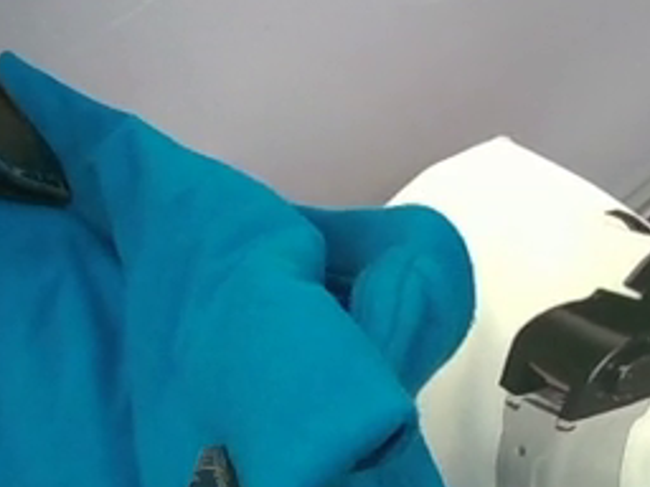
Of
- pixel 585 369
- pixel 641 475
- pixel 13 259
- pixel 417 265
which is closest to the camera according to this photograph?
pixel 417 265

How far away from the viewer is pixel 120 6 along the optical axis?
1.214ft

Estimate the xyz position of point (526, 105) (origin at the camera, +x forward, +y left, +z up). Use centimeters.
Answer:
(52.2, -10.2, 6.9)

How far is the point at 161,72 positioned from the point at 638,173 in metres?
0.325

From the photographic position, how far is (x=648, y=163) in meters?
0.601

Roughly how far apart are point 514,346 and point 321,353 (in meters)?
0.214

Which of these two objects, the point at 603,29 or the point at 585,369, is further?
the point at 603,29

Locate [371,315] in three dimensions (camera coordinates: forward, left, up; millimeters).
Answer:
(156, -7, -12)

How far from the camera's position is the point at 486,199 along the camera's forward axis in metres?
0.389

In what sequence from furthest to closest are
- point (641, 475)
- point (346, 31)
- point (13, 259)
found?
1. point (346, 31)
2. point (641, 475)
3. point (13, 259)

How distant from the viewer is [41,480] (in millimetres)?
208

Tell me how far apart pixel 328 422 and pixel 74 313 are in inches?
5.03

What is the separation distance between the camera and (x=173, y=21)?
0.385m

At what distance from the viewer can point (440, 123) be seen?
49.0 centimetres

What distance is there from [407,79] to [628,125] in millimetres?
174

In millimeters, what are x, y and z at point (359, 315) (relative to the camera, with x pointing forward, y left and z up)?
(156, -5, -12)

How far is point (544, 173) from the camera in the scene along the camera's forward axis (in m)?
0.396

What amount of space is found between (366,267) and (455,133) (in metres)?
0.340

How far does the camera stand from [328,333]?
5.23 inches

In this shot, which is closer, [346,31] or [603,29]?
[346,31]

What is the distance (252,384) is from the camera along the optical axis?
0.132 metres

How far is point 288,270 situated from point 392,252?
0.081 ft

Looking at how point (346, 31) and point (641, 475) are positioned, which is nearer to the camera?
point (641, 475)
